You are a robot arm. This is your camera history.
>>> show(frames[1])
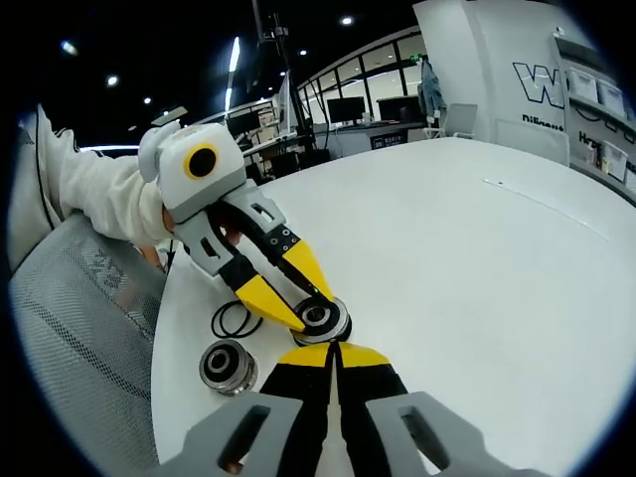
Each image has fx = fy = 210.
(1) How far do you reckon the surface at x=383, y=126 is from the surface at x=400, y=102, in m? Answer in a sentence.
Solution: The real-world distance between the surface at x=383, y=126 and the surface at x=400, y=102 is approximately 1.331 meters.
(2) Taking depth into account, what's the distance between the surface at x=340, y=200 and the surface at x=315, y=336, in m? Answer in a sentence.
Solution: The direct distance between the surface at x=340, y=200 and the surface at x=315, y=336 works out to 0.262 meters.
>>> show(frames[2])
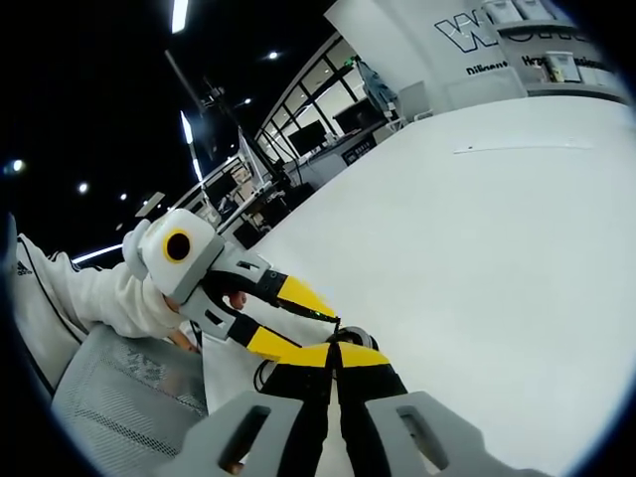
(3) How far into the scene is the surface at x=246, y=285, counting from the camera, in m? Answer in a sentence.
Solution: The camera is separated from the surface at x=246, y=285 by 0.161 meters.
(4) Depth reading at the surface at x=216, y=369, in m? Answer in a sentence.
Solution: The surface at x=216, y=369 appears at a camera distance of 0.223 meters.
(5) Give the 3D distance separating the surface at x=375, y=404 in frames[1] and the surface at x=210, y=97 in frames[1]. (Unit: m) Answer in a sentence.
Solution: The straight-line distance between the surface at x=375, y=404 in frames[1] and the surface at x=210, y=97 in frames[1] is 5.389 meters.
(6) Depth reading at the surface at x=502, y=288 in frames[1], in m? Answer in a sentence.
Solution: The surface at x=502, y=288 in frames[1] lies at roughly 0.129 meters from the camera.
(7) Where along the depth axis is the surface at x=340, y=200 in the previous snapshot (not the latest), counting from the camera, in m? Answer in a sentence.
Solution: The surface at x=340, y=200 in the previous snapshot (not the latest) is at a depth of 0.348 meters.
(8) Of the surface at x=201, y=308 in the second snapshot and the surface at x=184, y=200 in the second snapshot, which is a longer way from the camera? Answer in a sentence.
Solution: Out of the surface at x=201, y=308 in the second snapshot and the surface at x=184, y=200 in the second snapshot, the one further from the camera is the surface at x=184, y=200 in the second snapshot.
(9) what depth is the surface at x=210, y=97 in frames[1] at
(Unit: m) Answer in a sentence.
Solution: In camera coordinates, the surface at x=210, y=97 in frames[1] has a depth of 3.322 meters.
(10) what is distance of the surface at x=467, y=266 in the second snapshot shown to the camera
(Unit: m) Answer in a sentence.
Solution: The depth at the surface at x=467, y=266 in the second snapshot shown is 0.147 meters.
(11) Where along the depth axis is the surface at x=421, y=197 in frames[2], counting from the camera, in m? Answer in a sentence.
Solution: The photo places the surface at x=421, y=197 in frames[2] at a depth of 0.277 meters.
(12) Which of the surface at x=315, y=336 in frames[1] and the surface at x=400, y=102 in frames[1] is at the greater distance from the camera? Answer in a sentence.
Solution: Of the surface at x=315, y=336 in frames[1] and the surface at x=400, y=102 in frames[1], the one farther from the camera is the surface at x=400, y=102 in frames[1].
